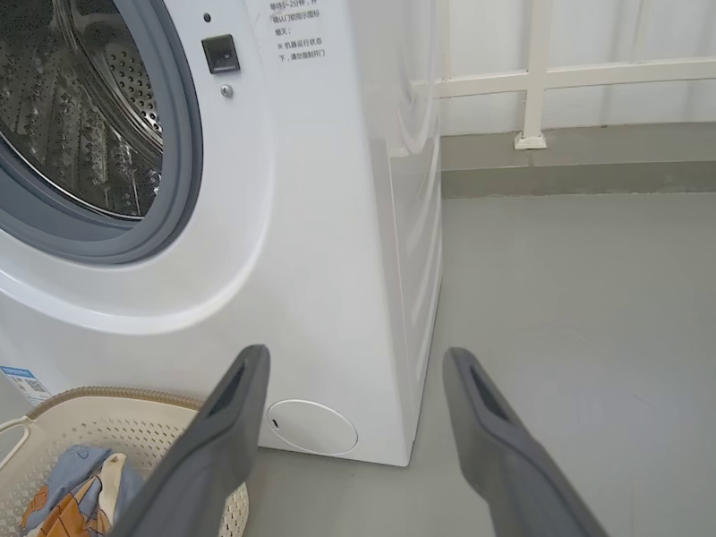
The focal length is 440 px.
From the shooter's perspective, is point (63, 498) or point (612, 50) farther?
point (612, 50)

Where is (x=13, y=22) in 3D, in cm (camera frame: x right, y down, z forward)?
(-41.0, -29.4, 51.2)

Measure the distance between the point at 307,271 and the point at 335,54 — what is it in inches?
6.41

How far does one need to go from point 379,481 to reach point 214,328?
26.7cm

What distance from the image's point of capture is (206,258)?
40.0 centimetres

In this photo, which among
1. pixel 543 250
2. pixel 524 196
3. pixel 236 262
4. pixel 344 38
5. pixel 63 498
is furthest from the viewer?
pixel 524 196

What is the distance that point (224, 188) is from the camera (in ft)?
1.152

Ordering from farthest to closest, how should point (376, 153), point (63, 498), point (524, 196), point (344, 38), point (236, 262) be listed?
point (524, 196)
point (63, 498)
point (236, 262)
point (376, 153)
point (344, 38)

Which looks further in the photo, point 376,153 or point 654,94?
point 654,94

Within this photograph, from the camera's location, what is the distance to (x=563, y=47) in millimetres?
1012

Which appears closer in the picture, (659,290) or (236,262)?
(236,262)

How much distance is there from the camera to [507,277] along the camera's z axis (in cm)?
82.0

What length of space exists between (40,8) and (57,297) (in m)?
0.376

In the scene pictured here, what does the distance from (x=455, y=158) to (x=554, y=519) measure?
3.613 feet

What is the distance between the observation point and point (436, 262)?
701mm

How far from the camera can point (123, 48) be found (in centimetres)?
63.5

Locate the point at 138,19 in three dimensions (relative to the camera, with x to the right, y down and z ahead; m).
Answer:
(-0.141, -0.160, 0.283)

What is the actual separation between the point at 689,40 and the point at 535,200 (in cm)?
44.1

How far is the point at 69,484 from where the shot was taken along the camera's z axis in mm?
472

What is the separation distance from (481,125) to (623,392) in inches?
30.47

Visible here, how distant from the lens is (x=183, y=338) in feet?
1.481

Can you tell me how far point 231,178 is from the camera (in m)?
0.343

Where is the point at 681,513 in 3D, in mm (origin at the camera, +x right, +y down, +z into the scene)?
(326, 246, 442)
